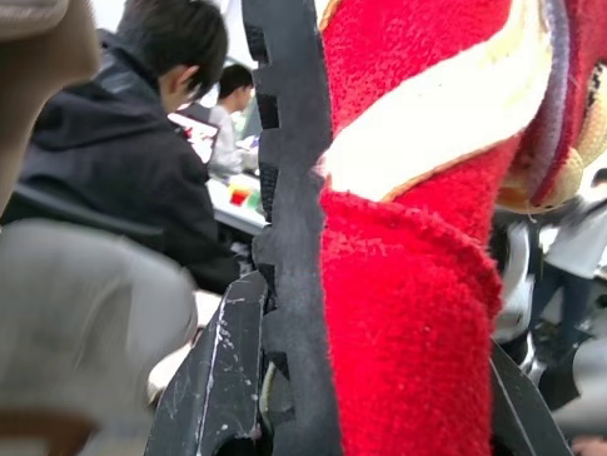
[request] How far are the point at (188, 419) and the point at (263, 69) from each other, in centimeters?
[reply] around 6.2 centimeters
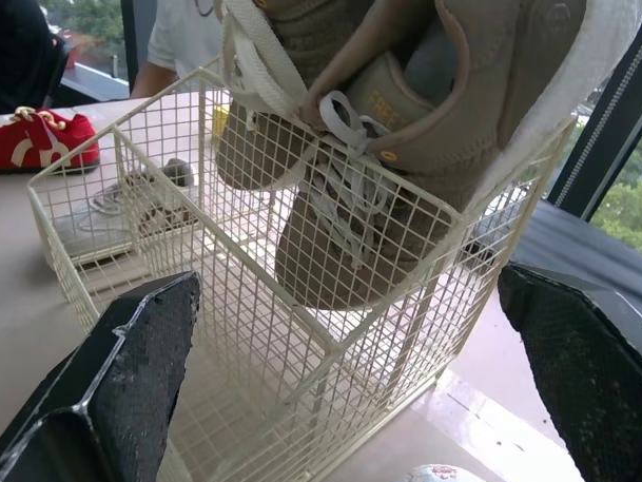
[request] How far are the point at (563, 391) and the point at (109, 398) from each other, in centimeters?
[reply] around 7.9 centimeters
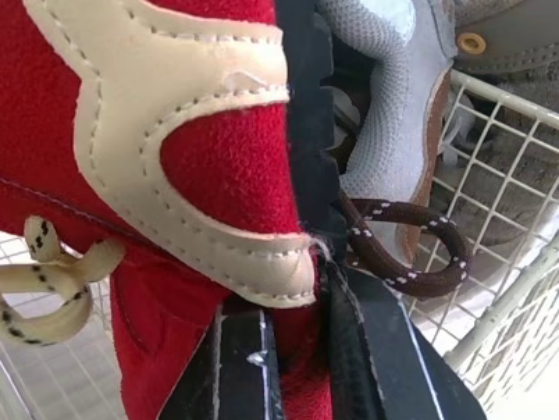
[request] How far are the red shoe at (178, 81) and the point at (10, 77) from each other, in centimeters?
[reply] around 2.6 centimeters
